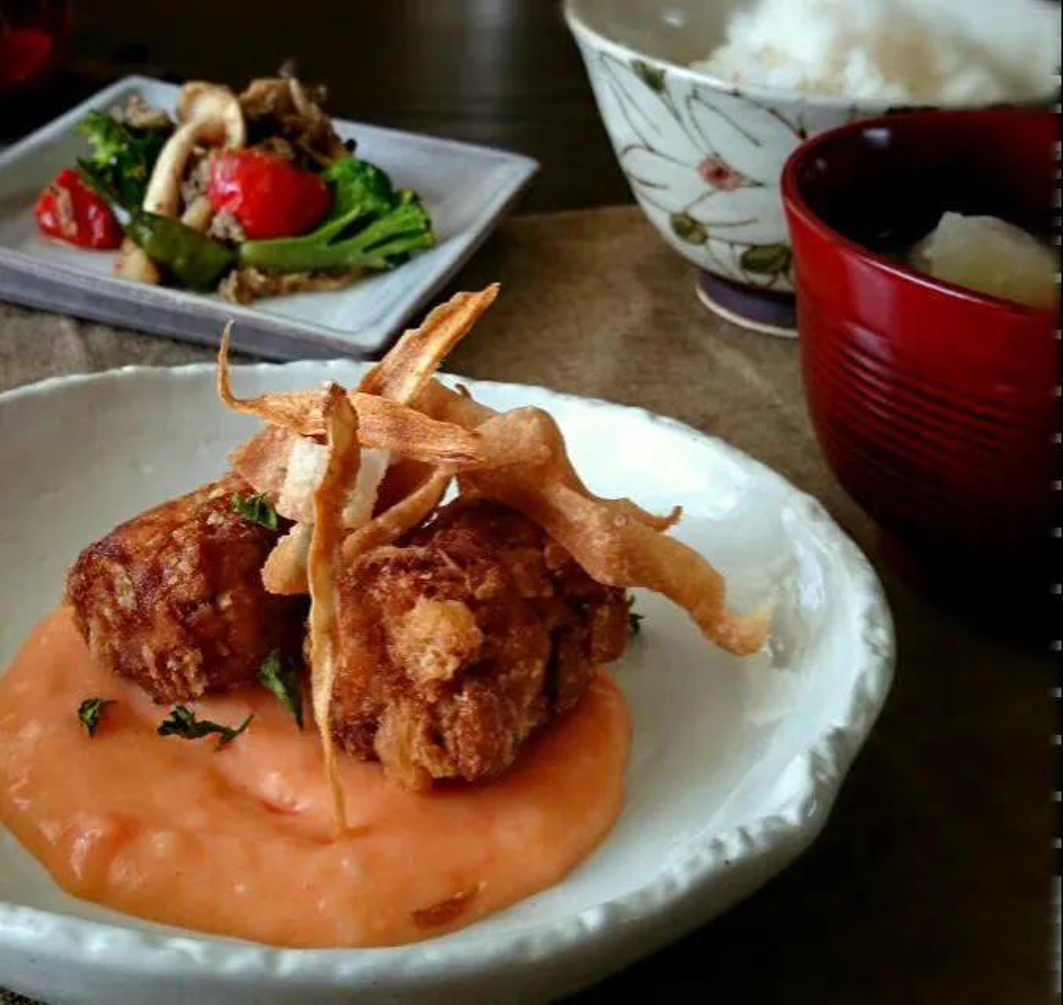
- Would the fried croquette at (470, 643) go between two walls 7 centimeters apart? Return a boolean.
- true
